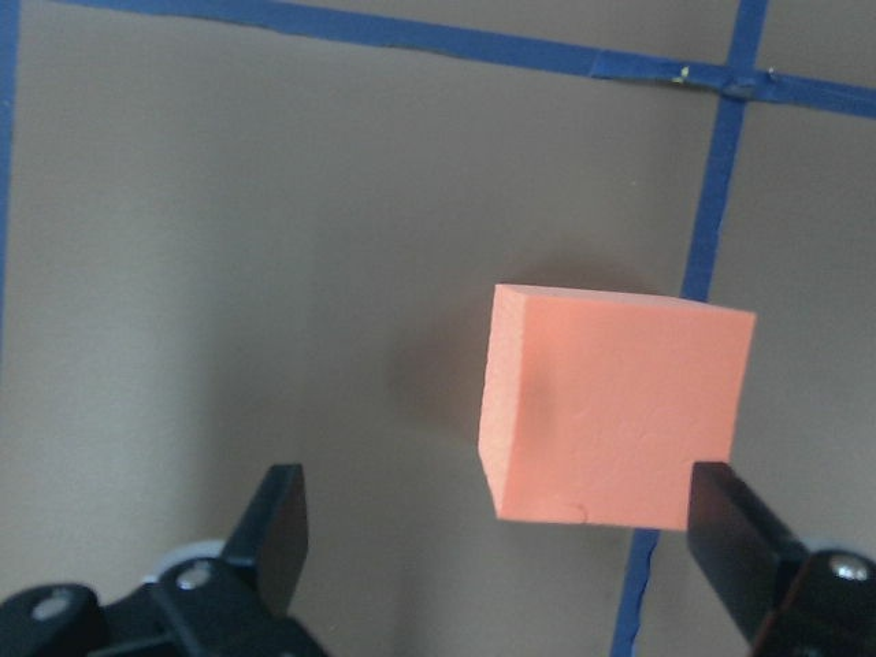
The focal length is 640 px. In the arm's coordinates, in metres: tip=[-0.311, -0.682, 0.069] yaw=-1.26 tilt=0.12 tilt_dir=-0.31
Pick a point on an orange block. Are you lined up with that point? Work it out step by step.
Orange block: at (617, 409)
Spot straight below the gripper: (482, 443)
Offset right in the image ≈ 0.033 m
Offset up in the image ≈ 0.016 m
Image right, in the arm's axes = (cos(yaw), sin(yaw)) = (cos(-1.26), sin(-1.26)) = (0.306, -0.952)
Image up, in the arm's axes = (-sin(yaw), cos(yaw)) = (0.952, 0.306)
Move = offset right × image right + offset up × image up = 0.033 × (0.306, -0.952) + 0.016 × (0.952, 0.306) = (0.025, -0.027) m
New position = tip + move = (-0.311, -0.682) + (0.025, -0.027) = (-0.286, -0.709) m
Distance to move = √(0.025² + (-0.027)²) = 0.037 m
Lined up (within 0.02 m)? 0.037 ≥ 0.02, so no
